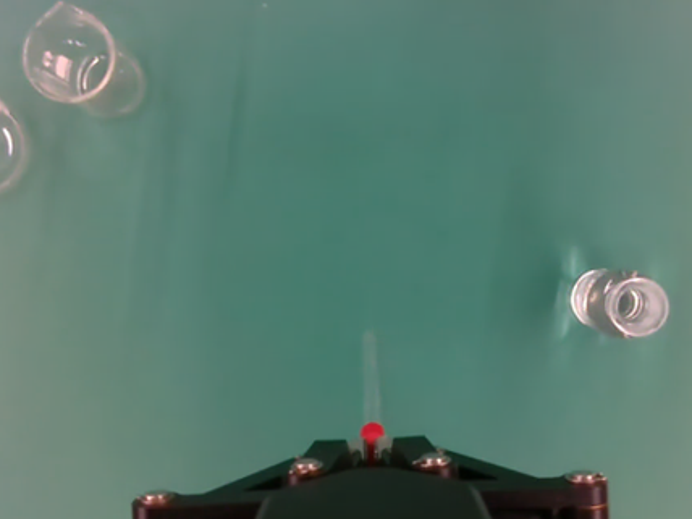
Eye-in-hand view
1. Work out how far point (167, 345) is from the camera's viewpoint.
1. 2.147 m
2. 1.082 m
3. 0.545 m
3
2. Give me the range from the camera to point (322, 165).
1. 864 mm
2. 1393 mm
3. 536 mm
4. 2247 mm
3
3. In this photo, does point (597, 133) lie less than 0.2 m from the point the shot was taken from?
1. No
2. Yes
1
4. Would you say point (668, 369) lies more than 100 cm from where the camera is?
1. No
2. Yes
1
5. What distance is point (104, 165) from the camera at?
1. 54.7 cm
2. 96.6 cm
1
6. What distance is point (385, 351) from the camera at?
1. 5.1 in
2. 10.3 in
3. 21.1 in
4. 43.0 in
3
